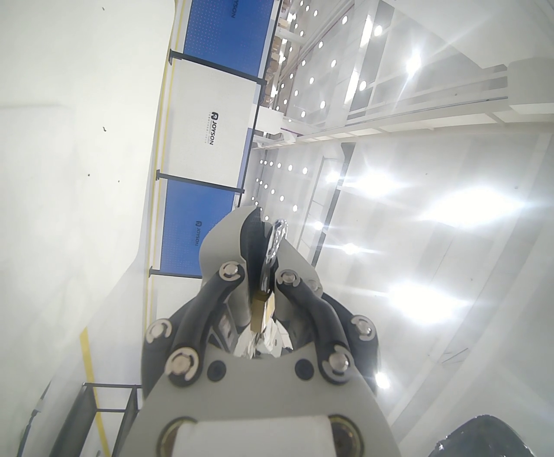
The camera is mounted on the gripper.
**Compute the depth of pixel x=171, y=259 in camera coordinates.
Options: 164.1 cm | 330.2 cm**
330.2 cm

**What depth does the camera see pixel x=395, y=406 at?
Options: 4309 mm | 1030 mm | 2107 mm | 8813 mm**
4309 mm

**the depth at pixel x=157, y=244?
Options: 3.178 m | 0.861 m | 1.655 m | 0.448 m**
3.178 m

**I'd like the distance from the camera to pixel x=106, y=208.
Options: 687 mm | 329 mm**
329 mm

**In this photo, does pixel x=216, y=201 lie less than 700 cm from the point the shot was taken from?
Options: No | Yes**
Yes

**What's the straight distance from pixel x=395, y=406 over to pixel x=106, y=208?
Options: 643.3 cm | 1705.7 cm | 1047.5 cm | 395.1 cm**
643.3 cm

